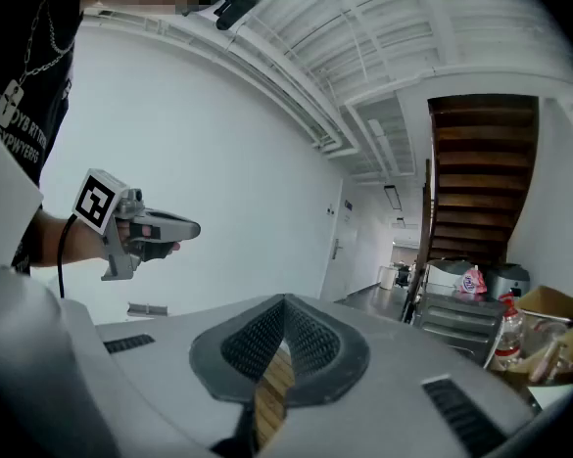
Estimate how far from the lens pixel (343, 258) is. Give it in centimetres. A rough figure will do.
260
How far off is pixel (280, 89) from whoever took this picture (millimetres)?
1189
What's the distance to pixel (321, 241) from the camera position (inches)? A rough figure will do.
82
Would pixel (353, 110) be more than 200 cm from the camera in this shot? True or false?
false
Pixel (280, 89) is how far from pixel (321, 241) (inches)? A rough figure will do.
77
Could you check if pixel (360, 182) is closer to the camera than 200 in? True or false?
true
